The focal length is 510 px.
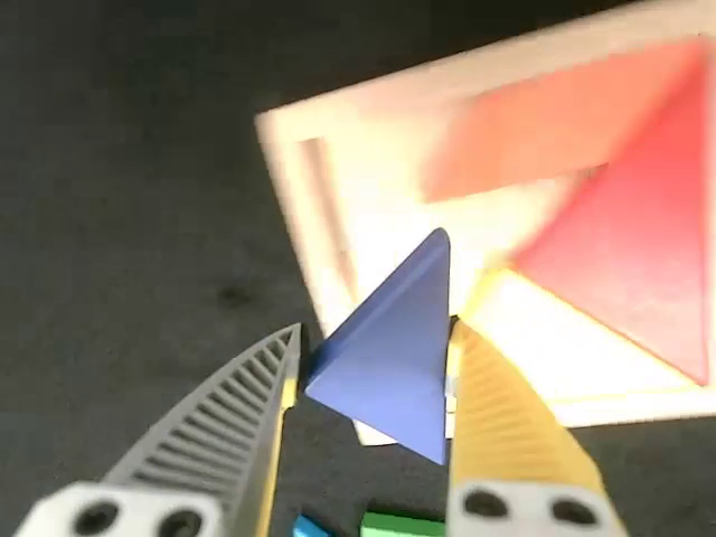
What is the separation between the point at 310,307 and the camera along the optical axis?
6.98 inches

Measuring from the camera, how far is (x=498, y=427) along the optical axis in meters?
0.093

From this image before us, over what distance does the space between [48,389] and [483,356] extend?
0.638 ft

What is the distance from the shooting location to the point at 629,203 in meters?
0.137

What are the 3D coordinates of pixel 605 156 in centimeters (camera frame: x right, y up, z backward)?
(6.8, 2.8, -13.4)

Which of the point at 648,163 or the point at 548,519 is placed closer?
the point at 548,519

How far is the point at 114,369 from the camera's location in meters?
0.209

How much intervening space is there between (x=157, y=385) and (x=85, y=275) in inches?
2.04

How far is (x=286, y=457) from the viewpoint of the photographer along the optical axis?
20.8 centimetres

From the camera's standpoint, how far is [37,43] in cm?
16.2

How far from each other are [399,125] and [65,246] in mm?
132

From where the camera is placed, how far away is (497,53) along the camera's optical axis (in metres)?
0.131

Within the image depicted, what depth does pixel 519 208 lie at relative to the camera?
14.7 centimetres

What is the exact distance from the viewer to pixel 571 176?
0.139 meters

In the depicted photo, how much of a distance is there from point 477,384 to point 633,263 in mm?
68

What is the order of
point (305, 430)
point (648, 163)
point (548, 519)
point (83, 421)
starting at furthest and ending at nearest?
point (83, 421) > point (305, 430) > point (648, 163) > point (548, 519)

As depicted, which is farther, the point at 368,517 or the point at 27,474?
the point at 27,474

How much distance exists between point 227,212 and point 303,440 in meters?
0.096

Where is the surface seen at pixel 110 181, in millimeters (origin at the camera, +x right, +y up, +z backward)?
(-81, 28, -175)

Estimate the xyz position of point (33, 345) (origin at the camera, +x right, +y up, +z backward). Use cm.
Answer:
(-13.1, -3.5, -21.3)

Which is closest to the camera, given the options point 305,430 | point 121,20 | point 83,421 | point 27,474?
point 121,20

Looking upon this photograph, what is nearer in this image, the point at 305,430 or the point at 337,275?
the point at 337,275

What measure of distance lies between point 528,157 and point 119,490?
12.2cm
